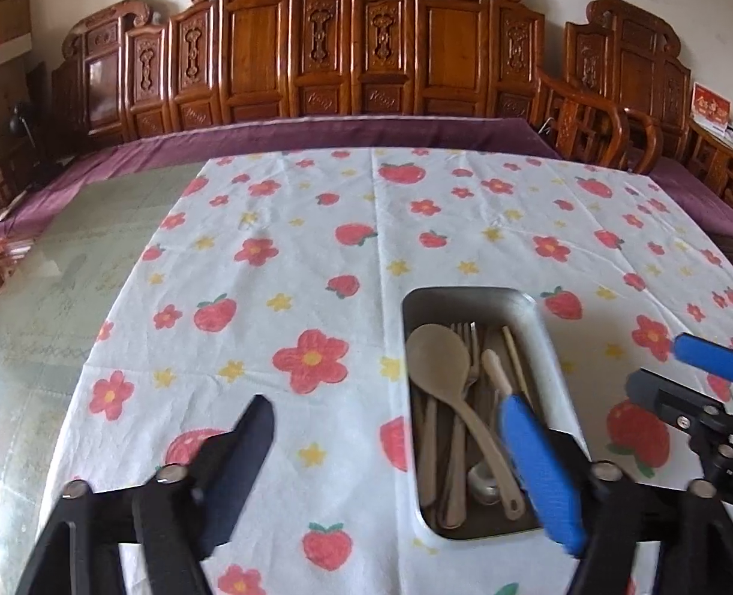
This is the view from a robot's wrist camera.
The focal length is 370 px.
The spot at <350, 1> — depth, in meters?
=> Roughly 0.975m
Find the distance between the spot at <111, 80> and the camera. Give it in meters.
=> Roughly 1.067m
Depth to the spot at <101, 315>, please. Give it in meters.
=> Roughly 0.374m
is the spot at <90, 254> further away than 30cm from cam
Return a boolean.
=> True
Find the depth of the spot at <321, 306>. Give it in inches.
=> Roughly 14.9in
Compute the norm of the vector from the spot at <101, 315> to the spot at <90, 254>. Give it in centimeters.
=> Roughly 16.9cm
